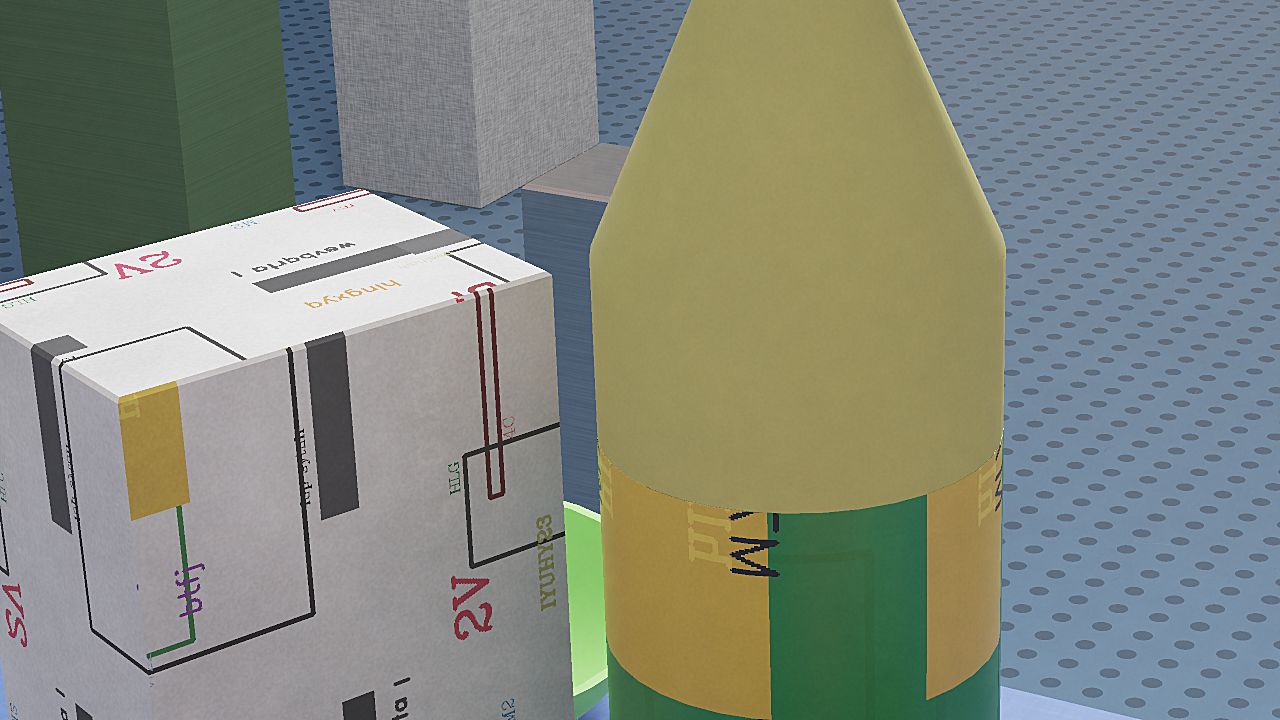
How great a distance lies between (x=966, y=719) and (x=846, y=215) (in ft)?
0.344

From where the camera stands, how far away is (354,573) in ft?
1.716

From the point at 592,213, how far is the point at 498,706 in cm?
182.4

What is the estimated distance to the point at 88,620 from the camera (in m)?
0.517

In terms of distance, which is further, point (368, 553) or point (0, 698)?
point (0, 698)

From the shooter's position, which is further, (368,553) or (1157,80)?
(1157,80)

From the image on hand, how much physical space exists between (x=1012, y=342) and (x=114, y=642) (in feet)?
8.429

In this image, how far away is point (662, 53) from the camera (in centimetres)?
408.3

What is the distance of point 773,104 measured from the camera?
49.0 cm

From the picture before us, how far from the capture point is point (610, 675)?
550 millimetres

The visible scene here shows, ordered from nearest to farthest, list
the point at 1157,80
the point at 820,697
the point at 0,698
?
the point at 820,697
the point at 0,698
the point at 1157,80

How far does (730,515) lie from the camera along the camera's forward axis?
505 mm

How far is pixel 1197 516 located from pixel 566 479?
0.595 metres

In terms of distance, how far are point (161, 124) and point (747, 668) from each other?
2.397 m

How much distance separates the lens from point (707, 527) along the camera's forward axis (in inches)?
20.01

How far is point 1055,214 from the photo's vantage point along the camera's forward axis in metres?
3.397

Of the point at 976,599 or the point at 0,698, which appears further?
the point at 0,698

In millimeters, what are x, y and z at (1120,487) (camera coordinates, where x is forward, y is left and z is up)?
(2690, -452, -120)

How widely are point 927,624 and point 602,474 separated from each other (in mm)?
66

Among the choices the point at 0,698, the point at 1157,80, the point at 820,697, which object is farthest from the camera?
the point at 1157,80

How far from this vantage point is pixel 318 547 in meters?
0.516

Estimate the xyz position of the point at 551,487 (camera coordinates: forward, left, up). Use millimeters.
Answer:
(546, 17, -24)

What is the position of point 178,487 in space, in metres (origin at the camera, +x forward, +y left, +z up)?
(0.494, 0.080, -0.022)
